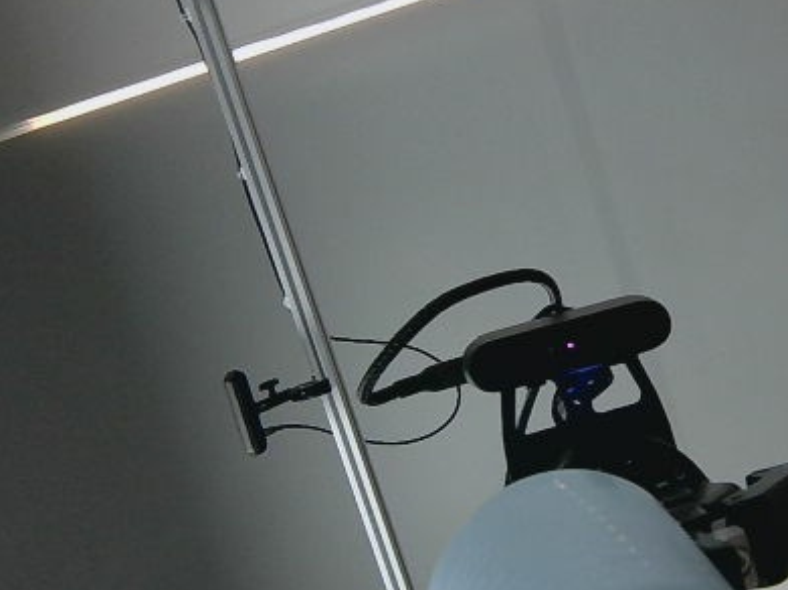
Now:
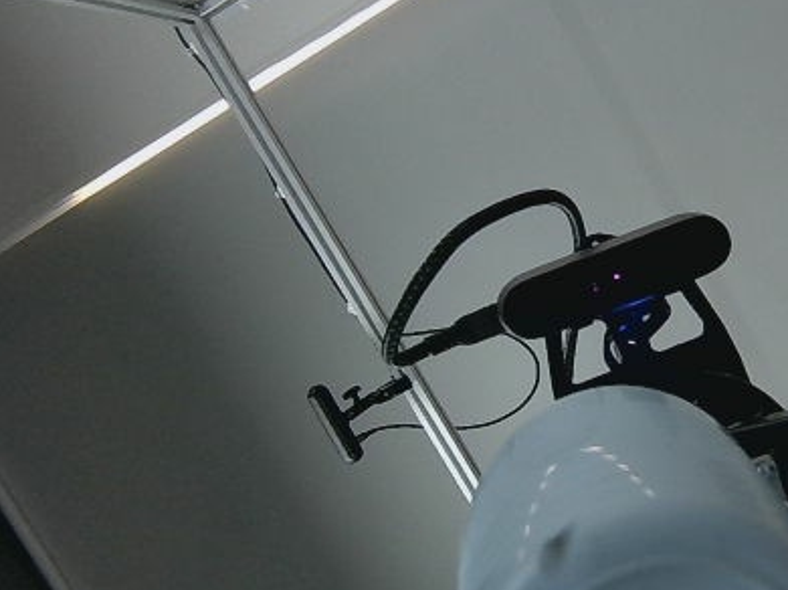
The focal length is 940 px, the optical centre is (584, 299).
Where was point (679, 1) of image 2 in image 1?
[670, 72]
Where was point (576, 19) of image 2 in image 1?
[568, 67]
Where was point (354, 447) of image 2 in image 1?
[259, 440]
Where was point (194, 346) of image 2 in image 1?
[116, 300]
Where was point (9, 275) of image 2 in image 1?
out of view
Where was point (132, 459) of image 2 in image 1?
[24, 401]
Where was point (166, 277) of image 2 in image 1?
[103, 226]
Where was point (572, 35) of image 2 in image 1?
[561, 81]
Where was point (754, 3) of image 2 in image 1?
[739, 91]
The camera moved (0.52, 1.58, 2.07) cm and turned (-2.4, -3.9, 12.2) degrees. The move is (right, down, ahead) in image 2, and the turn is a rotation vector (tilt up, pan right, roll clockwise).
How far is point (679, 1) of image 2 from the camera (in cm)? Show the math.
Same point in image 1: (670, 72)
Lens distortion: small
Corrected for the turn = (670, 72) rotated by (2.4, 3.9, -12.2) degrees = (681, 8)
Disparity in y = 8 - 1 = 7 px, too small to triangulate
Estimated depth ~ 238.9 cm
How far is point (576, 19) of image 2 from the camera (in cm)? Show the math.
Same point in image 1: (568, 67)
Lens distortion: small
Corrected for the turn = (568, 67) rotated by (2.4, 3.9, -12.2) degrees = (578, 27)
Disparity in y = 27 - 19 = 8 px, too small to triangulate
Estimated depth ~ 243.4 cm
